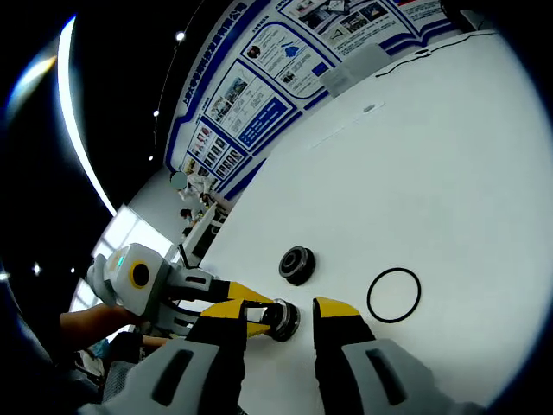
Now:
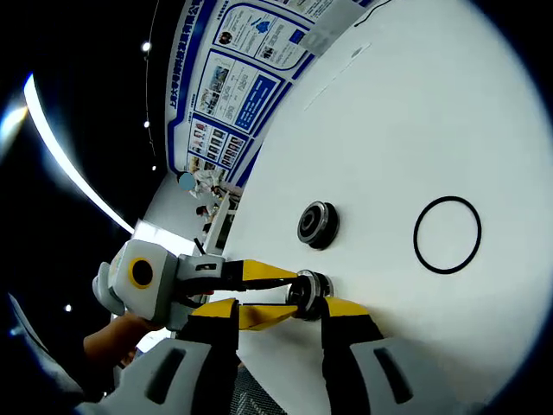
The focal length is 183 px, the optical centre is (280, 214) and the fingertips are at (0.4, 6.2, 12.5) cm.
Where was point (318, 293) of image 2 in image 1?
[287, 319]
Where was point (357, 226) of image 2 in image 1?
[328, 273]
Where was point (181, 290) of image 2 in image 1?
[168, 293]
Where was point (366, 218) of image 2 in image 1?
[337, 269]
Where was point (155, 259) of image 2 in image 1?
[152, 265]
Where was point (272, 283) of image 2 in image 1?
[252, 304]
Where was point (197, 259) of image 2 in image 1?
[187, 271]
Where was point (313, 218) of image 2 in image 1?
[294, 259]
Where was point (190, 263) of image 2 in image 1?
[181, 273]
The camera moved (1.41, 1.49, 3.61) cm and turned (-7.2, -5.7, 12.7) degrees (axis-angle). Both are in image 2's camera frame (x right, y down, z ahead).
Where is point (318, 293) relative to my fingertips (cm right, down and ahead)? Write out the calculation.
Same point in image 1: (287, 319)
Lens distortion: too large to triangulate
Estimated depth: about 12.3 cm
Right of the camera: about 2.8 cm
Down from the camera: about 5.8 cm
Offset = (right, down, depth) - fingertips = (2.8, 5.8, 12.3) - (0.4, 6.2, 12.5) = (2.4, -0.4, -0.2) cm
Would the fingertips close on that exact spot? maybe
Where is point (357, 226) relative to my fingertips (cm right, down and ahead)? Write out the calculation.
Same point in image 1: (328, 273)
Lens distortion: too large to triangulate
Estimated depth: about 13.7 cm
Right of the camera: about 6.2 cm
Down from the camera: about 1.0 cm
Offset = (right, down, depth) - fingertips = (6.2, 1.0, 13.7) - (0.4, 6.2, 12.5) = (5.8, -5.2, 1.2) cm
Would the fingertips close on that exact spot? no
